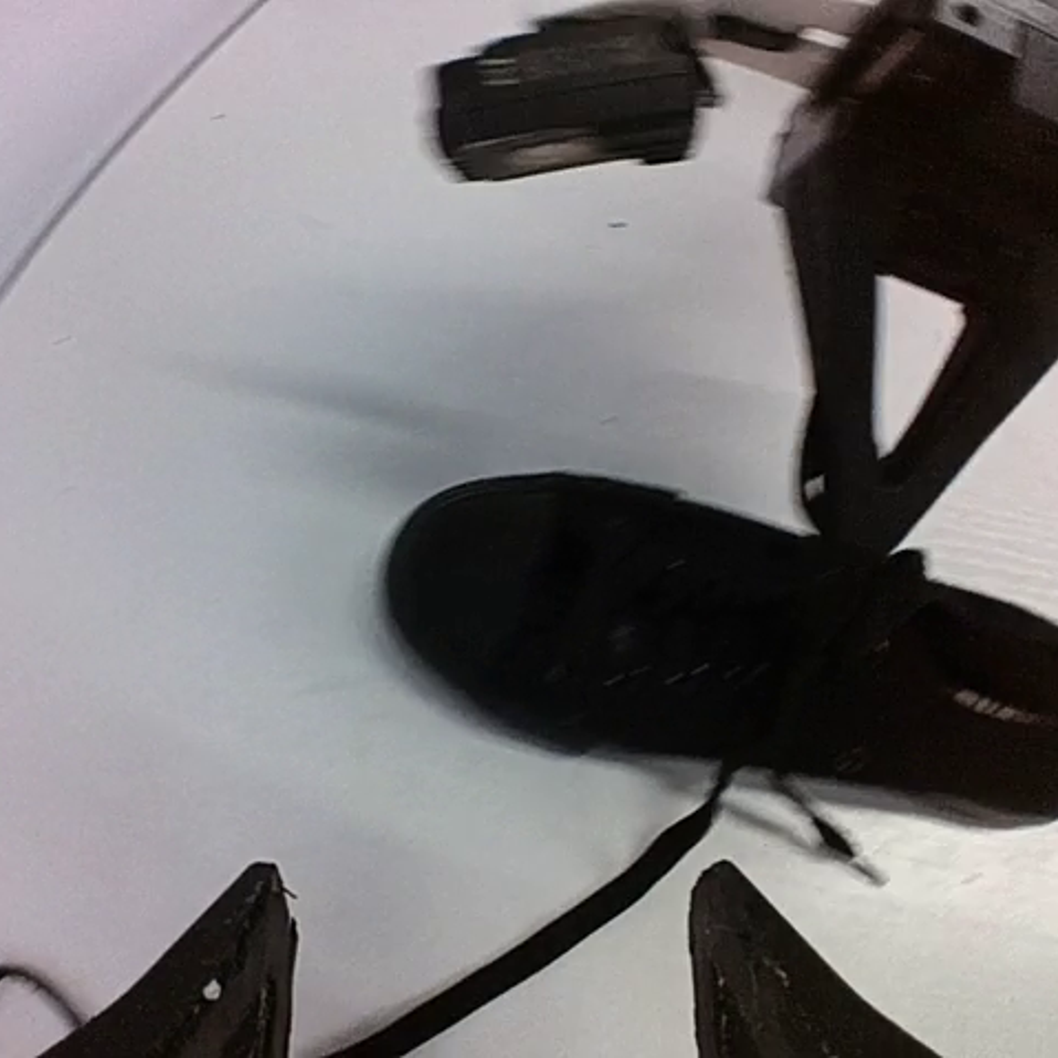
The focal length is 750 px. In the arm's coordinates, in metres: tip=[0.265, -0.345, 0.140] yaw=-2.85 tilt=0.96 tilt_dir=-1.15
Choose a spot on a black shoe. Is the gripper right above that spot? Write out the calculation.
Black shoe: pixel (615, 615)
Spot straight below the gripper: (580, 892)
Gap right in the picture ≈ 0.015 m
Gap up in the picture ≈ 0.075 m
Picture right, in the arm's axes = (cos(yaw), sin(yaw)) = (cos(-2.85), sin(-2.85)) = (-0.958, -0.287)
Picture up, in the arm's axes = (-sin(yaw), cos(yaw)) = (0.287, -0.958)
Move = gap right · picture right + gap up · picture up = 0.015 · (-0.958, -0.287) + 0.075 · (0.287, -0.958) = (0.007, -0.076) m
Target = tip + move = (0.265, -0.345) + (0.007, -0.076) = (0.272, -0.421) m
Distance to move = √(0.007² + (-0.076)²) = 0.076 m
Lined up (within 0.02 m)? 0.076 ≥ 0.02, so no
